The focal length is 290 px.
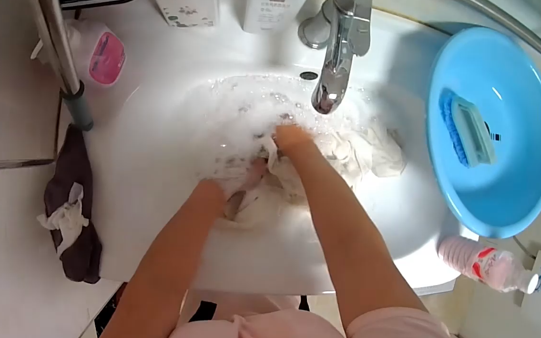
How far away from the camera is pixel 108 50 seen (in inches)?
12.52

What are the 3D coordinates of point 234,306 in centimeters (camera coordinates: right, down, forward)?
(-7.1, 28.3, 55.2)

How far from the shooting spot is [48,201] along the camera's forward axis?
366 millimetres

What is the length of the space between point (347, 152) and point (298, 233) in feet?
0.587

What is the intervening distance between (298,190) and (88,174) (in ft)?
1.165

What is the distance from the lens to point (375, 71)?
0.481m

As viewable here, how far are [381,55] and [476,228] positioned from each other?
331mm

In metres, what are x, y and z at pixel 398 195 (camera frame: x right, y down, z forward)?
(0.265, 0.051, 0.560)

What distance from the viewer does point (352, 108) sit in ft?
1.658

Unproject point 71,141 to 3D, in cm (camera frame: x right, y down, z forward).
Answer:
(-30.4, -4.7, 37.3)

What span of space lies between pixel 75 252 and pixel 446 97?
695 mm

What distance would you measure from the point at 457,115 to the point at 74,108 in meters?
0.604

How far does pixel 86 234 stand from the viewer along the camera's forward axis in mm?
379

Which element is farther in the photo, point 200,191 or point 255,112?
point 255,112

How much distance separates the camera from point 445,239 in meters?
0.489

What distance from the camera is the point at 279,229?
50.2cm

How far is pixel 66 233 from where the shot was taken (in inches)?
13.97

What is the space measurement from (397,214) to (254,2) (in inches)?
18.77

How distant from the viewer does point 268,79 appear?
48.6 cm
